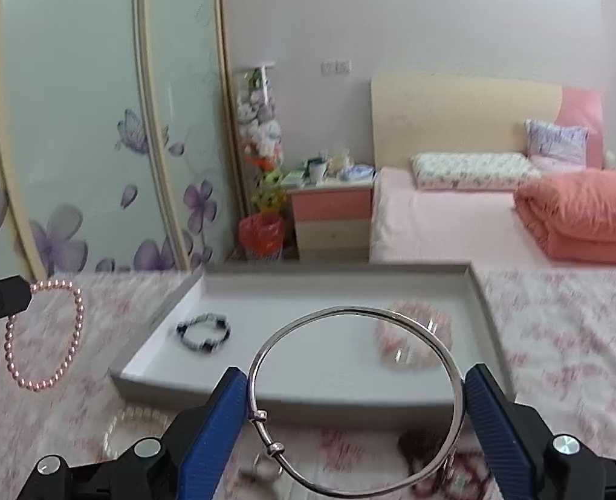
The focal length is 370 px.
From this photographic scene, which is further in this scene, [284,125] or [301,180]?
[284,125]

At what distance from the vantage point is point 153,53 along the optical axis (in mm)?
1421

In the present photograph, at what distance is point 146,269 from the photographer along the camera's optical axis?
148.9cm

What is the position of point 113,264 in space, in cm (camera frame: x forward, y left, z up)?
(128.7, 74.4, -4.2)

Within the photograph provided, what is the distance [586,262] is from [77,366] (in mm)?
1312

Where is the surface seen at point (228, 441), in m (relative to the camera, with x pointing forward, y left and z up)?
(0.093, 0.024, -0.053)

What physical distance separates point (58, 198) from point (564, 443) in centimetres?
130.7

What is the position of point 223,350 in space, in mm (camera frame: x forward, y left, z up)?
(348, 83, -96)

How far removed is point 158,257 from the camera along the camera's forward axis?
61.99 inches

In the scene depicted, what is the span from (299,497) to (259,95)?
2.108 meters

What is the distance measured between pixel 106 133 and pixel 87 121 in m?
0.116

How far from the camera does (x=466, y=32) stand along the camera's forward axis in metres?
1.805

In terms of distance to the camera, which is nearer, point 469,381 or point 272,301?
point 469,381

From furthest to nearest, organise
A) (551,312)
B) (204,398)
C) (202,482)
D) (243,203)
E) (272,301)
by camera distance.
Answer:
1. (243,203)
2. (272,301)
3. (551,312)
4. (204,398)
5. (202,482)

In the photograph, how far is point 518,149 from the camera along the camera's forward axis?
1930 mm

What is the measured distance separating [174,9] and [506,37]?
187.6 centimetres

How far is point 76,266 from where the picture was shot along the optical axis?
3.555 feet

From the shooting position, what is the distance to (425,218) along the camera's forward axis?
4.714ft

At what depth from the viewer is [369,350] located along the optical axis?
0.323m

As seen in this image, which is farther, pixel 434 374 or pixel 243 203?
pixel 243 203

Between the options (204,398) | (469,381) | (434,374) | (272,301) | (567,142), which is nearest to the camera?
(469,381)

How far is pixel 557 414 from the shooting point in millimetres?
212

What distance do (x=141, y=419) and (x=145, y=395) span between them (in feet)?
0.076
